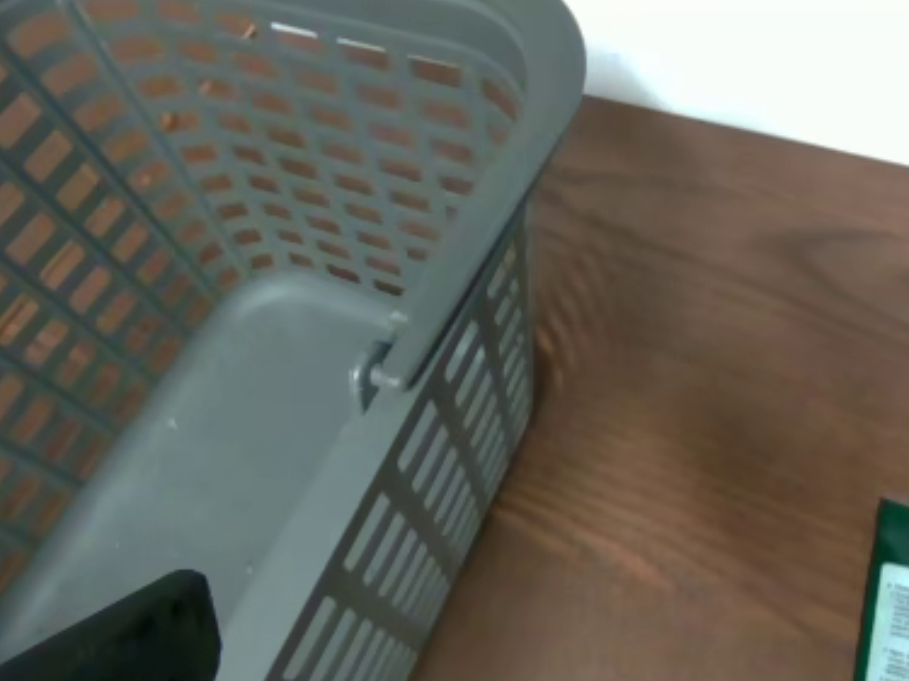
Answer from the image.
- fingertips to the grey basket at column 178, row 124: 43.1 cm
